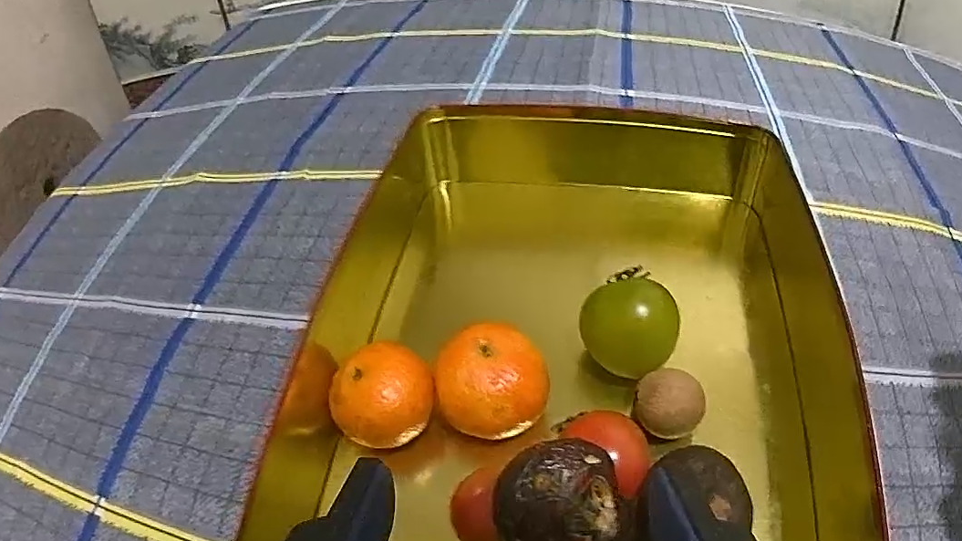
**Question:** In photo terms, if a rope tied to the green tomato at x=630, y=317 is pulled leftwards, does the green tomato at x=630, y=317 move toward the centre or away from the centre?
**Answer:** Toward the centre.

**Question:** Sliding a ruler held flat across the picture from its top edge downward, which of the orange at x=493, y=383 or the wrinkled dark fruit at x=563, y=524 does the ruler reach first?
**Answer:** The orange.

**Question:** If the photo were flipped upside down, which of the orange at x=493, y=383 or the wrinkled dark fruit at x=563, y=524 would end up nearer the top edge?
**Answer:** The wrinkled dark fruit.

